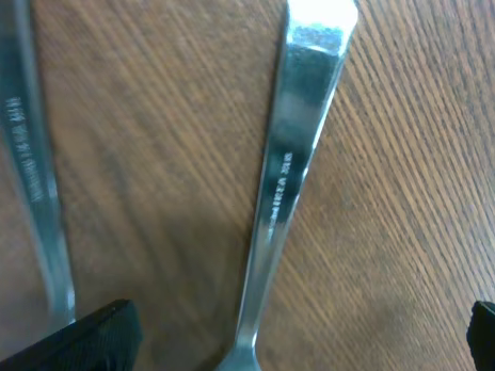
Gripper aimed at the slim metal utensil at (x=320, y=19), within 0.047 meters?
No.

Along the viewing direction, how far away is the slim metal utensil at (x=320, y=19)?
0.094 meters.

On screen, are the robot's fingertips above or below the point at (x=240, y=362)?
Above.

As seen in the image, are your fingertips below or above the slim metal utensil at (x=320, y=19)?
Below.

